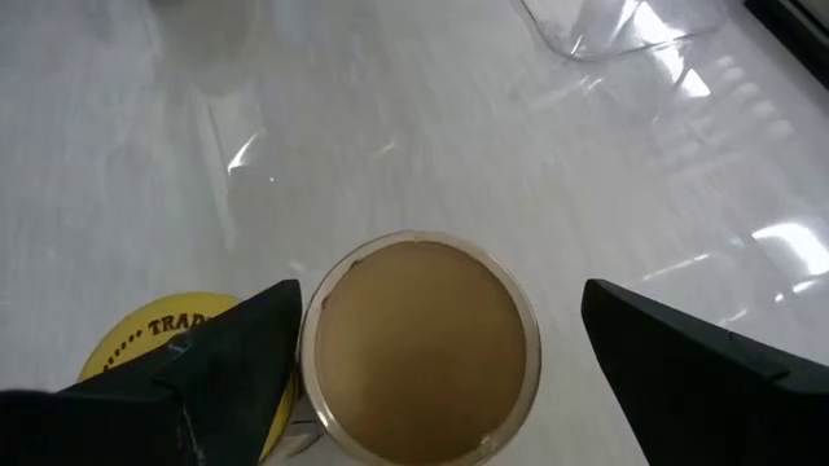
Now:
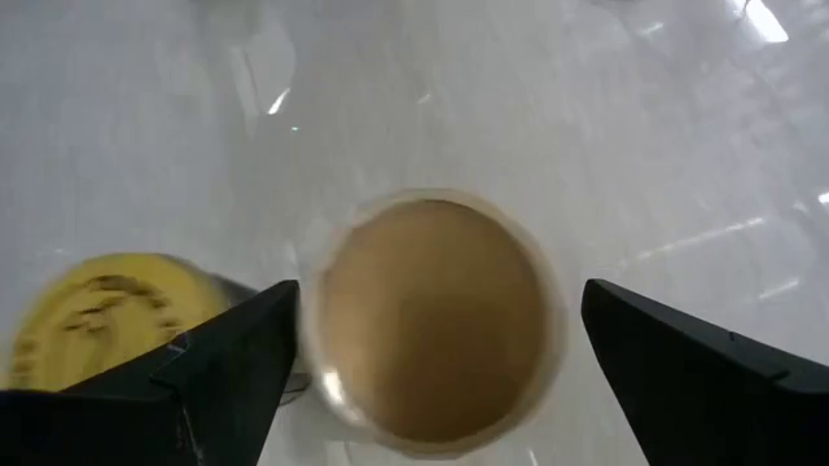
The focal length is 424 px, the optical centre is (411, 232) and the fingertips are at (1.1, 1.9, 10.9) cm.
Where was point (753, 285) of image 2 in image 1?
[712, 314]
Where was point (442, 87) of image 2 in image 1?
[420, 137]
